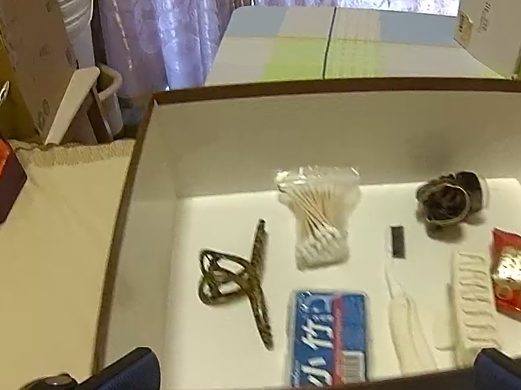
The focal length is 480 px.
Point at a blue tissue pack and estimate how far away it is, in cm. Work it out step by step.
Pixel: (330, 338)
Endpoints: (289, 339), (368, 339)
Span in the image = 368 − 289 = 79 px
Real span ≈ 5.2 cm
Depth = focal length × real span / span in the image = 480 × 5.2 / 79 = 31.6 cm
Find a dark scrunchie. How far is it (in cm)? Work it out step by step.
Pixel: (453, 206)
Endpoints: (418, 207), (483, 192)
Span in the image = √((483 − 418)² + (207 − 192)²) = 67 px
Real span ≈ 5.9 cm
Depth = focal length × real span / span in the image = 480 × 5.9 / 67 = 42.3 cm
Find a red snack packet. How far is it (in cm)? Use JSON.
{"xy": [514, 270], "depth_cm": 35.8}
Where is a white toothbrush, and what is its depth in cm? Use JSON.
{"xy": [404, 306], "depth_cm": 36.0}
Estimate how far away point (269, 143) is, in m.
0.400
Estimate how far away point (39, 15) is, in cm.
98.8
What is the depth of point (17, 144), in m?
0.938
